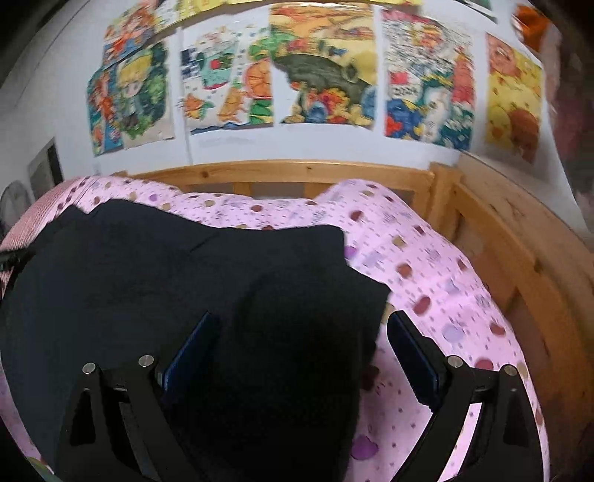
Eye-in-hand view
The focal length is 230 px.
Question: Quick sanity check: the wooden bed rail at (297, 174) more than 30 cm out from the camera?
Answer: yes

Question: Estimate the distance that separates the pink bedcover at (438, 274) and the wooden bed rail at (297, 174). Measure in centimeters.
Answer: About 41.4 cm.

Question: Can you estimate how far the surface at (170, 391) is from the surface at (387, 102) in centimeters?
Answer: roughly 61.7 cm

Question: So is the pink bedcover at (438, 274) further from the camera than 10 cm, would you say?
Answer: yes

Question: Could you tell me how far apart the surface at (444, 334) and the surface at (206, 96) really are in centimeters?
Answer: Roughly 70.4 cm in a straight line.

